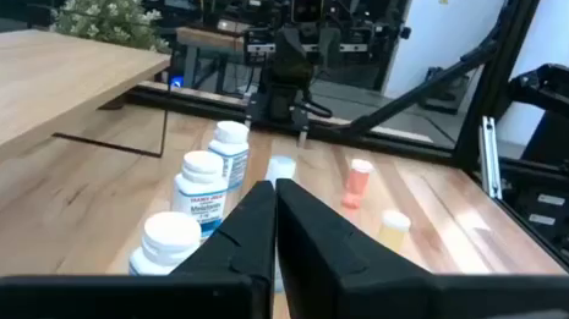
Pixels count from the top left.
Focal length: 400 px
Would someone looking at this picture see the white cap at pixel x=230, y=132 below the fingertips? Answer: No
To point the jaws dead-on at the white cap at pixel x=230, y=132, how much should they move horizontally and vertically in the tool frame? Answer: Left: 1.8 cm, then down: 11.4 cm
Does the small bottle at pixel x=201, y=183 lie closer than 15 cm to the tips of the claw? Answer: No
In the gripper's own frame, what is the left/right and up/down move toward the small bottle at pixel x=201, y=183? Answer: Left: 4.4 cm, then down: 12.3 cm
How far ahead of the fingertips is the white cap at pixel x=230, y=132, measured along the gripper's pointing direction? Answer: 35.8 cm
